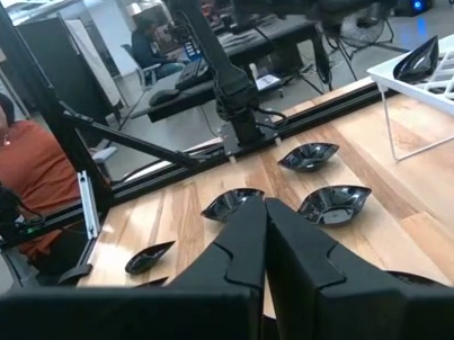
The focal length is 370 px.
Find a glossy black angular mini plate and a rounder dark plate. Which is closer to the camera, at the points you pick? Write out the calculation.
Glossy black angular mini plate: pixel (332, 204), depth ≈ 51.8 cm
Rounder dark plate: pixel (227, 203), depth ≈ 63.8 cm
Compare the depths: 51.8 < 63.8
Answer: glossy black angular mini plate
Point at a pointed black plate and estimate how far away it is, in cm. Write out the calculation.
Position in the image: (415, 68)
Edge pixels: (400, 79), (438, 50)
Span in the image = sqrt((438 - 400)^2 + (79 - 50)^2) = 48 px
Real span ≈ 6.0 cm
Distance from the camera = focal length * real span / span in the image = 370 * 6.0 / 48 = 46.2 cm
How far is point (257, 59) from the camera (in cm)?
143.4
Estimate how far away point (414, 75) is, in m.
0.447
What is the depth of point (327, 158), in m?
0.649
